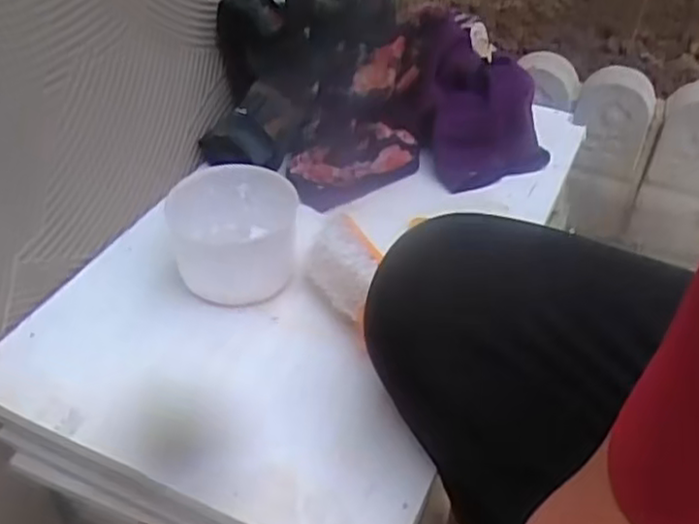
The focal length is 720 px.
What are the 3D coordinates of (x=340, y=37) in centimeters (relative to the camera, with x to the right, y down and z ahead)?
(-1.0, -24.5, 78.4)

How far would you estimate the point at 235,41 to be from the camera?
744mm

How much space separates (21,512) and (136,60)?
0.402m

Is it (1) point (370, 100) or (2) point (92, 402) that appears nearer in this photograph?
(2) point (92, 402)

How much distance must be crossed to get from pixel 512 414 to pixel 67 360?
333 millimetres

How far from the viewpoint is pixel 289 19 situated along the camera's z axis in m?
0.710

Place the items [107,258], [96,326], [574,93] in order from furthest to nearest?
[574,93] > [107,258] > [96,326]

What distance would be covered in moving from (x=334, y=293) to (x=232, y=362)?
0.099m

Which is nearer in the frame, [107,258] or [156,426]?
[156,426]

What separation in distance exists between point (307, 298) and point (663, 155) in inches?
22.44

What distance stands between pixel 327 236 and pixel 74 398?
0.753ft

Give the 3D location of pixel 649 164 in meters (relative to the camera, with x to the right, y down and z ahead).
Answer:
(0.389, -0.127, 0.935)

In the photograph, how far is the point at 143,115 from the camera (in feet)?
2.218

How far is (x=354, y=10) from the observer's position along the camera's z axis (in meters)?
0.738

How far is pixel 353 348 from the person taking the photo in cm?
55.8

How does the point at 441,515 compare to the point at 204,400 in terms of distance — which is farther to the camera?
the point at 441,515

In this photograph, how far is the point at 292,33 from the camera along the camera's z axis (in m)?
0.734

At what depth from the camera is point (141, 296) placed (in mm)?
592

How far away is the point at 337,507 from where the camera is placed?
0.466 metres

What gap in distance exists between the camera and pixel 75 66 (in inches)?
23.77

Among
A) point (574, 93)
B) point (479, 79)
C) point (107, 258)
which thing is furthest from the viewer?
point (574, 93)

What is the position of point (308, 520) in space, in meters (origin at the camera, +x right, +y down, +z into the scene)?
(-0.026, 0.166, 0.460)

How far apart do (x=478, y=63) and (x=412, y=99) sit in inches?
3.28
